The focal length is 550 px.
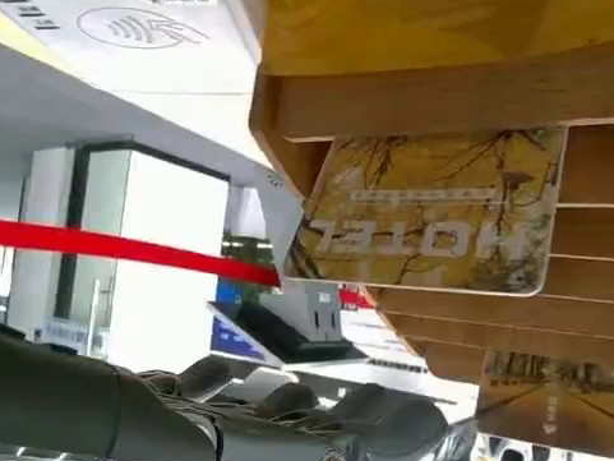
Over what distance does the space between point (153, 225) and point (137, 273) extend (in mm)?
382

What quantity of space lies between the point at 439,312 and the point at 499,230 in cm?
10.9

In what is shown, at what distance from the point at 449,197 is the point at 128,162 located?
3.62 meters

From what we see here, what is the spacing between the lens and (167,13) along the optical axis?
0.541ft

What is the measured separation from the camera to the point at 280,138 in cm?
14.8

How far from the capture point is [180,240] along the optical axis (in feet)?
12.69

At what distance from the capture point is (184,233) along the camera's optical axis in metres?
3.90

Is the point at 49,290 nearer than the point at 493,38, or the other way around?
the point at 493,38

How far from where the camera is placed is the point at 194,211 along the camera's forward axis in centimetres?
398.9

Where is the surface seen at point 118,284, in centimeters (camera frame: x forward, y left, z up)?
(331.8, 114.9, -32.7)

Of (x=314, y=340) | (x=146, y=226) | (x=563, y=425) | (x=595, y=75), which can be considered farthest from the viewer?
(x=146, y=226)

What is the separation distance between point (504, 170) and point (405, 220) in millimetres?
22

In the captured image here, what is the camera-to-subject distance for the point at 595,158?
0.13m

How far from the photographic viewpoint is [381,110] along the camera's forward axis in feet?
0.43

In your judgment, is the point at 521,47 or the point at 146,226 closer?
the point at 521,47

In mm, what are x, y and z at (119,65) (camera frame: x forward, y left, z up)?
(206, 70, 61)

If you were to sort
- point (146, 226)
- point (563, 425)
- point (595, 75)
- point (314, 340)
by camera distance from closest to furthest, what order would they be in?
1. point (595, 75)
2. point (563, 425)
3. point (314, 340)
4. point (146, 226)

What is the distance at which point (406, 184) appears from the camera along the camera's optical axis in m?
0.12

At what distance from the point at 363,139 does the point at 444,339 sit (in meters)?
0.12

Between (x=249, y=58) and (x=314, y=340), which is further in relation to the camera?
(x=314, y=340)

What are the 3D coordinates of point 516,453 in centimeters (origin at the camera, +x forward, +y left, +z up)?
(180.5, -69.5, -74.3)

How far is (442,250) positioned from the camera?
10.7cm

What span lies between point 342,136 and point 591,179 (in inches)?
2.28
